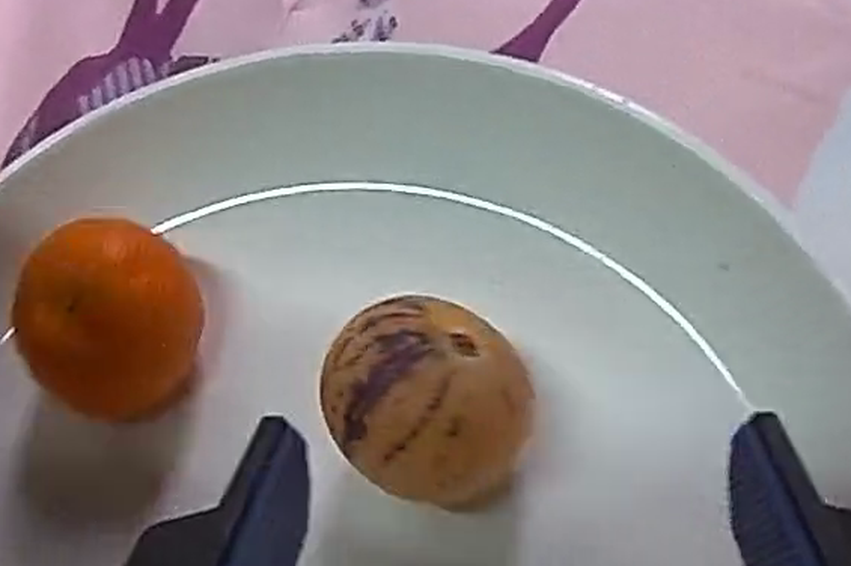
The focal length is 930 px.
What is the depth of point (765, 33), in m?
0.249
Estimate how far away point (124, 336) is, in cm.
18.3
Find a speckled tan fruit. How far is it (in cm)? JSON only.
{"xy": [423, 398], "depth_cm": 16.2}
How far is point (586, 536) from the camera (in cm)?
18.0
